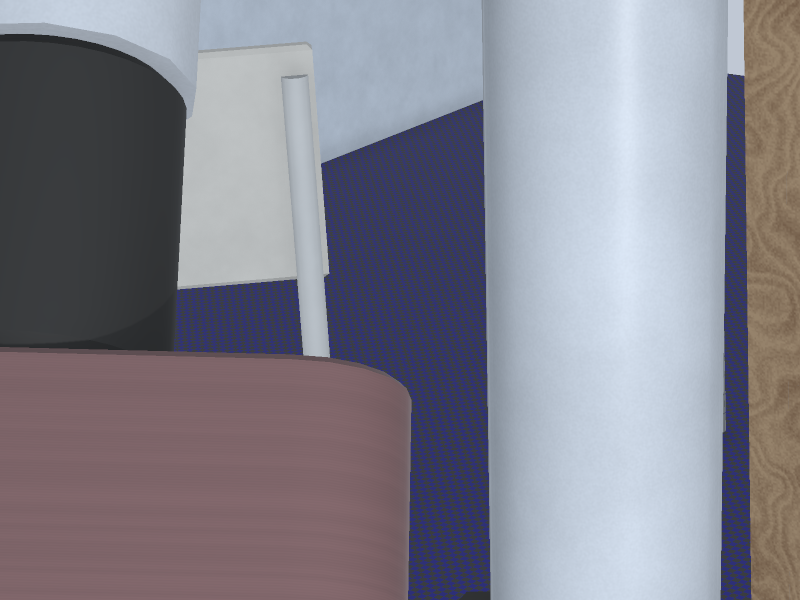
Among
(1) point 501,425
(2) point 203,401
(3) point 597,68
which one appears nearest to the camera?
(2) point 203,401

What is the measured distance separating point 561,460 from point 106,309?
7.48 inches

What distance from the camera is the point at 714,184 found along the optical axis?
596mm

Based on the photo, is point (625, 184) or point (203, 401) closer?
point (203, 401)

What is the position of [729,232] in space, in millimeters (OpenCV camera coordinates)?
(602, -123, 4430)

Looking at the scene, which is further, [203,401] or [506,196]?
[506,196]

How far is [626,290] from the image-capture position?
588 millimetres

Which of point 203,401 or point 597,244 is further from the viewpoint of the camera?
point 597,244

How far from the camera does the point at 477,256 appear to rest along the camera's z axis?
439.2 cm

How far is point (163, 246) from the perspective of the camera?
458mm

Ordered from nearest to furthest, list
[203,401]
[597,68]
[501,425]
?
1. [203,401]
2. [597,68]
3. [501,425]

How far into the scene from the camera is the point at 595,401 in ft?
1.96

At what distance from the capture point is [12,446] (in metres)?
0.42

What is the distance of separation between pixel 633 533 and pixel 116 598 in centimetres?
21.7

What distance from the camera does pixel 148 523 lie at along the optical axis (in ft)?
1.38

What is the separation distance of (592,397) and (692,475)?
3.6 centimetres

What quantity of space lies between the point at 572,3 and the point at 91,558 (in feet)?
0.70

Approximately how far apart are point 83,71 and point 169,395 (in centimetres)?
6.7

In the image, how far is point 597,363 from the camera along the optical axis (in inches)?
23.36

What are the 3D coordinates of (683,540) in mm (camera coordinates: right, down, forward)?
(72, 61, 612)

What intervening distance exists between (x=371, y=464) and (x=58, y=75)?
94 mm

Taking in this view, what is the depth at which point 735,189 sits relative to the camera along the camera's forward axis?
4665mm

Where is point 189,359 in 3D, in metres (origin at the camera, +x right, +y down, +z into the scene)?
(-0.037, 0.011, 0.431)
